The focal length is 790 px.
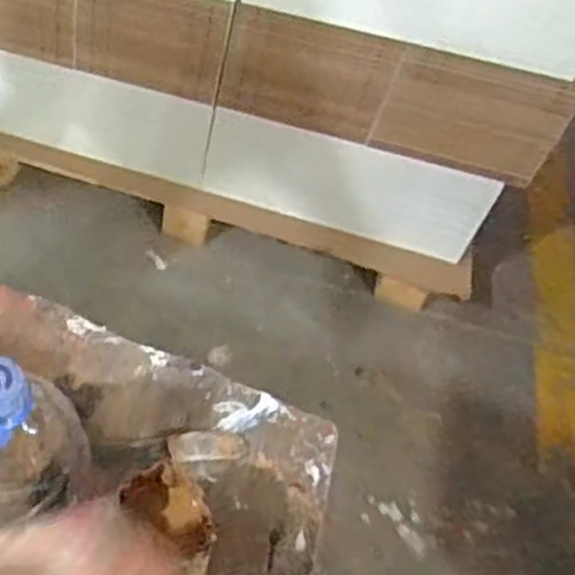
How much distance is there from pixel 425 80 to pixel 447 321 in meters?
0.53

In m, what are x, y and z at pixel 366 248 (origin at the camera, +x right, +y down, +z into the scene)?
(0.163, -0.089, 1.762)

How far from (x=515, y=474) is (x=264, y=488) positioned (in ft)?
4.02

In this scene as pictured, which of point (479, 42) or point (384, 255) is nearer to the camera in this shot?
point (479, 42)

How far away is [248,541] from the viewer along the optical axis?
0.54m

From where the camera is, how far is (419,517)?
5.161 ft

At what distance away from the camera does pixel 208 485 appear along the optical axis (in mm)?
557

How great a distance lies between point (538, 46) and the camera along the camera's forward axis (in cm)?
133.4

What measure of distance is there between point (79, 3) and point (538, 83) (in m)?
0.84

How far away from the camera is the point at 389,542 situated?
1.51 meters

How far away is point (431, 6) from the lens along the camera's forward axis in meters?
1.32

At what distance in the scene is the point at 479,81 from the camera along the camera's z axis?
1.42 m

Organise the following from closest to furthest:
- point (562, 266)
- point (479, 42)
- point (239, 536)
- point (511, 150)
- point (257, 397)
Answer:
1. point (239, 536)
2. point (257, 397)
3. point (479, 42)
4. point (511, 150)
5. point (562, 266)

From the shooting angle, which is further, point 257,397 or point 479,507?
point 479,507

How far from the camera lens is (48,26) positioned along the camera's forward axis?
1.48 metres

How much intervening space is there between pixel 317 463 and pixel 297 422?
0.03m

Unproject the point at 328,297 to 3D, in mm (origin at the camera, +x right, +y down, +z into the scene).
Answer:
(77, 17, 1664)

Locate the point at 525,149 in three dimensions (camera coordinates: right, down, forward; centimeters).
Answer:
(42.0, -25.4, 150.3)

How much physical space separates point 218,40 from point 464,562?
1072 mm

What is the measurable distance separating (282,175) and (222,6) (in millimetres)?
411

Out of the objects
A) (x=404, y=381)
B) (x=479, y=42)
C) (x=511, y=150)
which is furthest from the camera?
(x=404, y=381)

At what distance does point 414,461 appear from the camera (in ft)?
5.28
